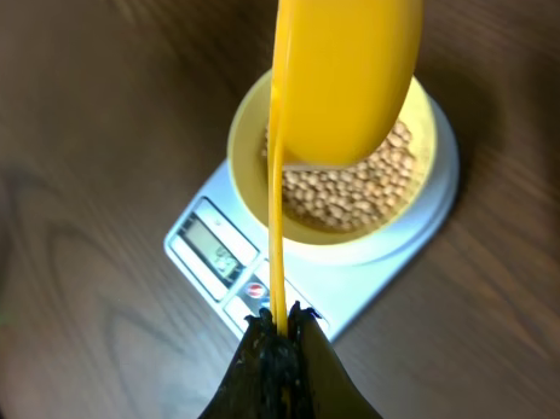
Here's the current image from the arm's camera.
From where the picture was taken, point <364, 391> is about 10.8 inches away.
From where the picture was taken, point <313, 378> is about 2.5 inches away.
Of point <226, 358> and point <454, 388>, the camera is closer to point <454, 388>.
